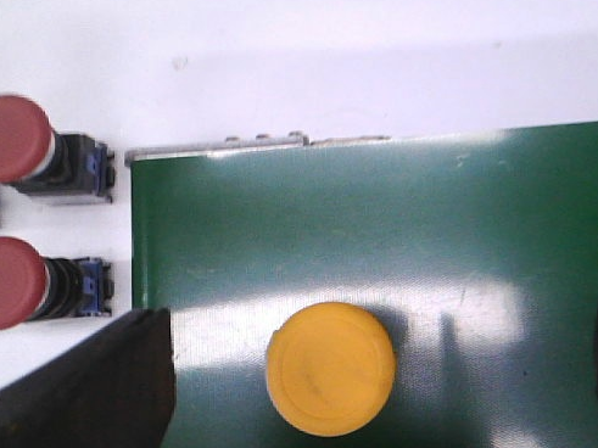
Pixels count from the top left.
What gripper opening do I need for the yellow button? Measure in centimeters. Digits only.
3.9
Distance of the belt near (540, 223) relative to the yellow button near (330, 367)? Measure in centimeters. Digits only.
11.9
What's nearer the camera in this picture, the yellow button or the belt?
yellow button
